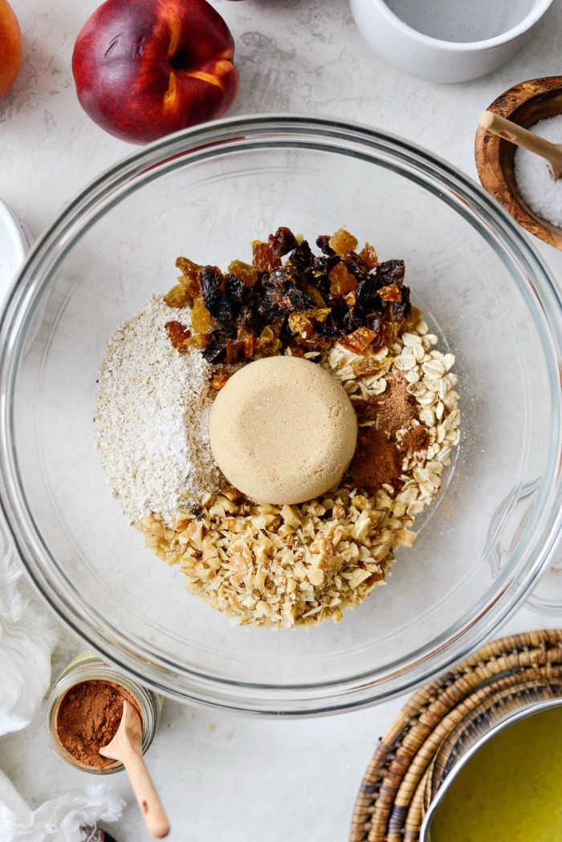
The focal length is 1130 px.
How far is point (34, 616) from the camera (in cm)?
54.9
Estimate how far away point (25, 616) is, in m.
0.55
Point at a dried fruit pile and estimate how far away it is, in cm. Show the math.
Pixel: (291, 301)
Endpoints: (170, 306), (408, 290)
Size in pixels = √((408 - 170)² + (306 - 290)²) = 239 px
Physical size ≈ 11.0 cm
Distance = focal length · physical size / size in pixels = 1130 · 11.0 / 239 = 52.0 cm
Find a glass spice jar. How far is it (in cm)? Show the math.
Pixel: (103, 673)
Endpoints: (51, 689), (159, 722)
Size in pixels = √((159 - 51)² + (722 - 689)²) = 113 px
Physical size ≈ 5.3 cm
Distance = focal length · physical size / size in pixels = 1130 · 5.3 / 113 = 53.0 cm
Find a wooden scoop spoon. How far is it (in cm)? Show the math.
Pixel: (136, 768)
Endpoints: (123, 702), (160, 837)
Size in pixels = √((160 - 123)² + (837 - 702)²) = 140 px
Physical size ≈ 6.3 cm
Distance = focal length · physical size / size in pixels = 1130 · 6.3 / 140 = 50.9 cm
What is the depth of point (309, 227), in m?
0.55
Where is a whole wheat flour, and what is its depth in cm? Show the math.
Pixel: (154, 419)
Endpoints: (149, 302), (166, 522)
Size in pixels = √((166 - 149)² + (522 - 302)²) = 221 px
Physical size ≈ 10.3 cm
Distance = focal length · physical size / size in pixels = 1130 · 10.3 / 221 = 52.7 cm
